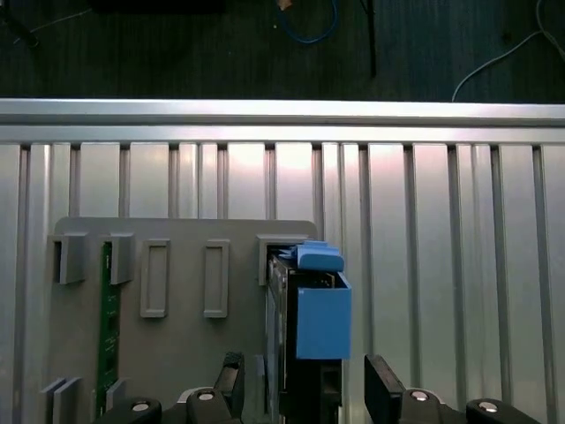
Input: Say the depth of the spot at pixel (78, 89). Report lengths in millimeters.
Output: ~1096 millimeters
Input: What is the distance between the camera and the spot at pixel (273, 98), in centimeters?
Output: ~113.9 centimeters
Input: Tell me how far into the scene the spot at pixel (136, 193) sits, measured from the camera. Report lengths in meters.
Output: ~0.282 meters
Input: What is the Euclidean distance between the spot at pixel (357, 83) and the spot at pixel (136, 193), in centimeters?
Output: ~105.1 centimeters
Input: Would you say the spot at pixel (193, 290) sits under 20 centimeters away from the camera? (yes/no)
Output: no
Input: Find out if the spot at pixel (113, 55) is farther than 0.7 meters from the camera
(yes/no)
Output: yes
